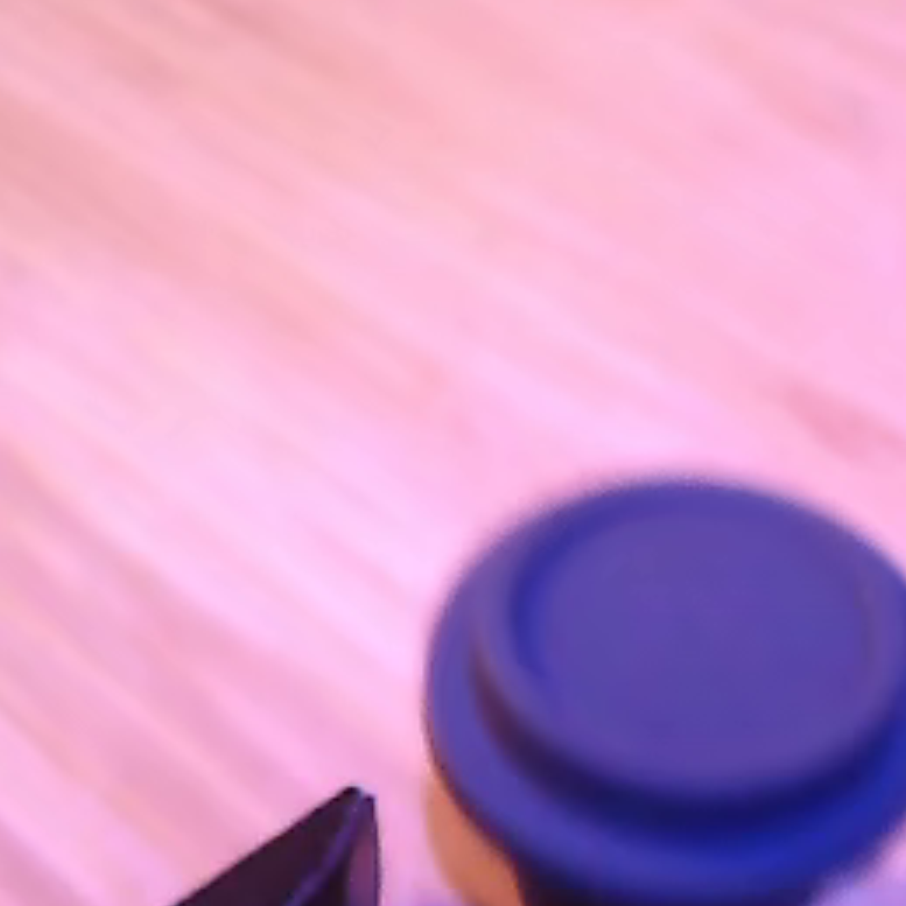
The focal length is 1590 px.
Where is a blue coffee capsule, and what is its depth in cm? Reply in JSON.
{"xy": [687, 687], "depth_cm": 10.4}
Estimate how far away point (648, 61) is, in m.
0.241
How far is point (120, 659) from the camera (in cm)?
15.8
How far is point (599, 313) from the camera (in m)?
0.199
